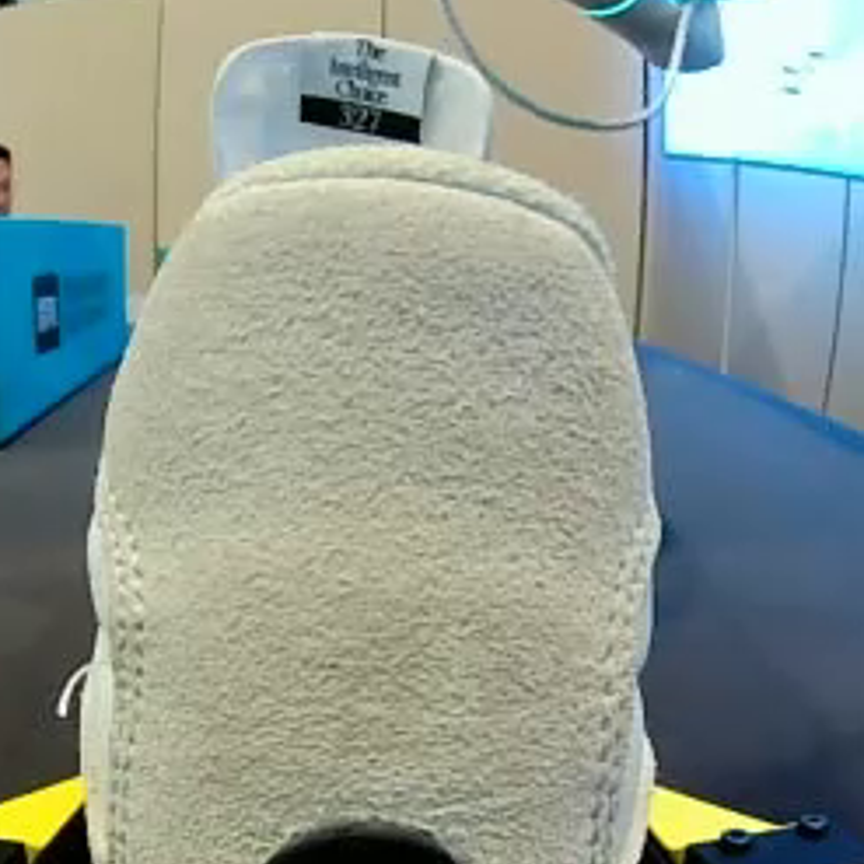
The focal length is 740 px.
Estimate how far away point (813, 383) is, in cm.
222.4
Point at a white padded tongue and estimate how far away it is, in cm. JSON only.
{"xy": [372, 540], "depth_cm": 7.5}
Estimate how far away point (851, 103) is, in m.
1.404
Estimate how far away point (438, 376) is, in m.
0.075
